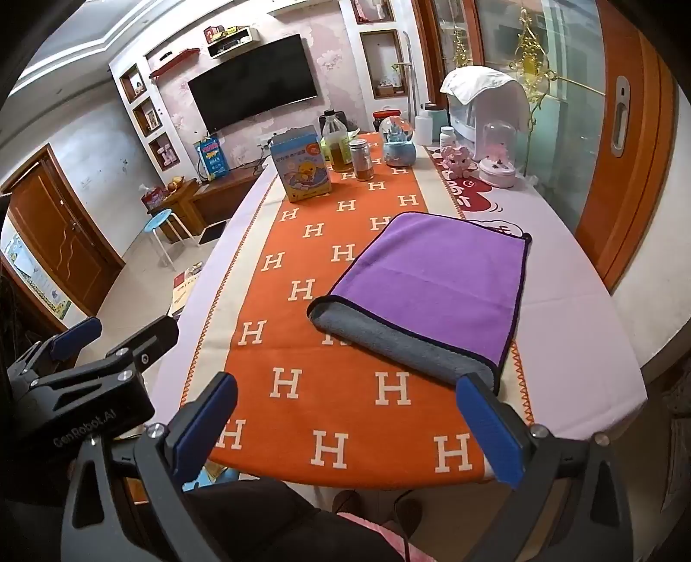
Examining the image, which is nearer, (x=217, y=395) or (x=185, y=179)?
(x=217, y=395)

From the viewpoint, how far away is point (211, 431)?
0.09m

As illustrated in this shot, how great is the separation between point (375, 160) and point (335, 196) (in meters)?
0.24

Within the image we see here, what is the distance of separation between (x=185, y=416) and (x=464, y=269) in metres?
0.43

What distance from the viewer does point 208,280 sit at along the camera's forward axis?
21.76 inches

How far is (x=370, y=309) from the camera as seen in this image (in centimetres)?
40.3

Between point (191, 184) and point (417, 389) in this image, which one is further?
point (191, 184)

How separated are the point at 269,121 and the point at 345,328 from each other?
2.38 metres

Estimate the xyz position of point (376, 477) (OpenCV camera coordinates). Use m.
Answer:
(0.035, 0.207, 0.254)

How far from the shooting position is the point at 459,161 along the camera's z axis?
582 millimetres

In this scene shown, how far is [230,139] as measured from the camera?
2064 mm

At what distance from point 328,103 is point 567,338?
236.1cm

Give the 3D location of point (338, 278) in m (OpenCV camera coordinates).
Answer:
(-0.014, -0.034, 0.467)

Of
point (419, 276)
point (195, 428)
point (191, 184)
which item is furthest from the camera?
point (191, 184)

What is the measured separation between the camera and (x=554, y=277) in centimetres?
36.6

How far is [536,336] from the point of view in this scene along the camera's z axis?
12.31 inches

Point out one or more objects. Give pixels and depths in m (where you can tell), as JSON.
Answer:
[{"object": "grey underside", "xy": [388, 335], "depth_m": 0.352}, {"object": "pale tablecloth", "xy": [574, 346]}, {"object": "orange runner", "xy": [341, 359], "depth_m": 0.366}, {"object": "purple microfibre towel", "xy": [436, 276], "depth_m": 0.416}, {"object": "dark bound hem", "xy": [516, 298], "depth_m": 0.356}]

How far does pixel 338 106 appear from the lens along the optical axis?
1846 millimetres
